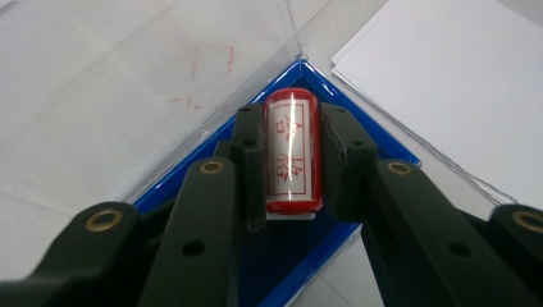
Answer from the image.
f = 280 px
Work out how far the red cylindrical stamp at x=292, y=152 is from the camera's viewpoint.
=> about 10.4 centimetres
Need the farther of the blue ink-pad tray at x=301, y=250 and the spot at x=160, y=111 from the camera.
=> the spot at x=160, y=111
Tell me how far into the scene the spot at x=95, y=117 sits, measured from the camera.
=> about 16.5 centimetres
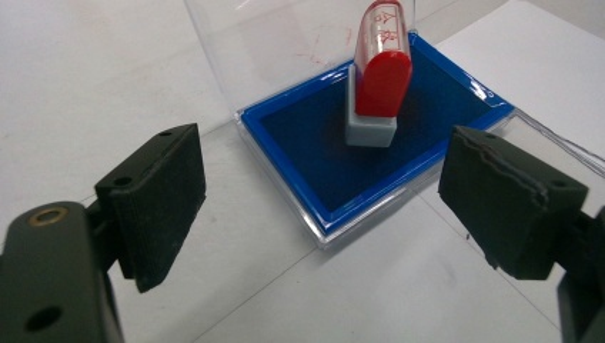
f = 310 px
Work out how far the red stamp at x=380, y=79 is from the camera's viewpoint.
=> about 13.1 centimetres
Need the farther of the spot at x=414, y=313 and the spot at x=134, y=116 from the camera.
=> the spot at x=134, y=116
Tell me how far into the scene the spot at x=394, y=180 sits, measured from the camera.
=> about 15.2 centimetres
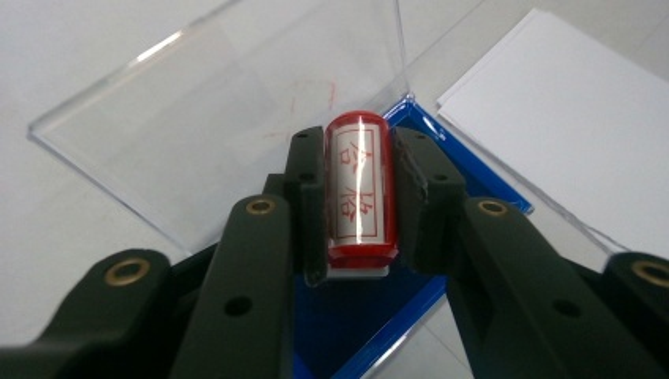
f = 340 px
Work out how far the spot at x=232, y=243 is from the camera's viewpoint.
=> about 6.8 centimetres
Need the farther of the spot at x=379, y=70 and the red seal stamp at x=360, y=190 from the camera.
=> the spot at x=379, y=70
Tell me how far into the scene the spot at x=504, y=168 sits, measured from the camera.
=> about 18.2 centimetres
